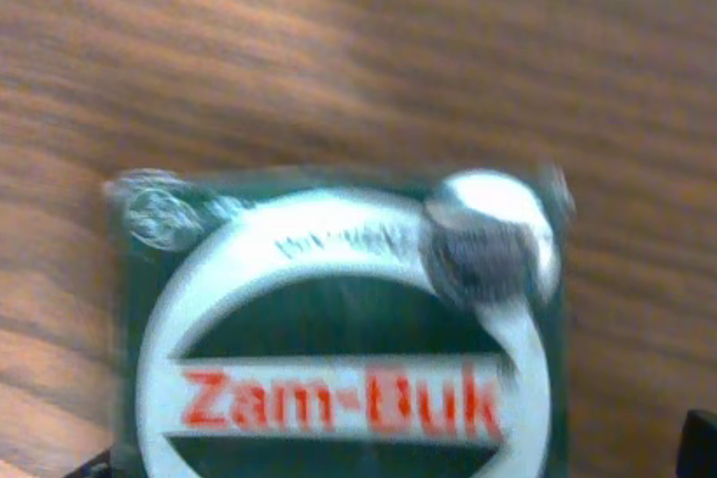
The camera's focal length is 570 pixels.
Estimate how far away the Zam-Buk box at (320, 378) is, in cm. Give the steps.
Physical span ≈ 6.2 cm
Endpoints: (121, 378), (563, 378)
Span in pixels = 563 − 121 = 442 px
Distance = focal length × physical span ÷ span in pixels = 570 × 6.2 ÷ 442 = 8.0 cm
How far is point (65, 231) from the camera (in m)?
0.11
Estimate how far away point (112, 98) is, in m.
0.11
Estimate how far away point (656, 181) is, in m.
0.10
